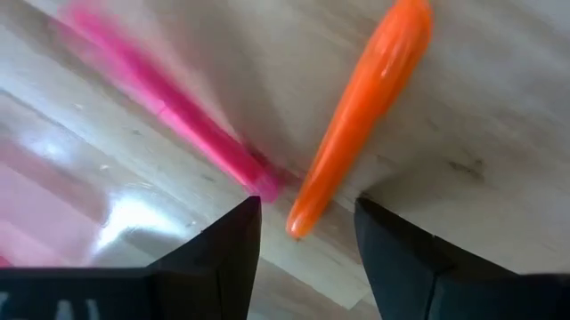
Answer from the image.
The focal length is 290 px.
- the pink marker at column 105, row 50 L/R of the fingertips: left
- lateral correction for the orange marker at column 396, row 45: right
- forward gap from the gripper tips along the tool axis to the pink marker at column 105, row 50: 21 mm
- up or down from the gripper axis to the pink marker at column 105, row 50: up
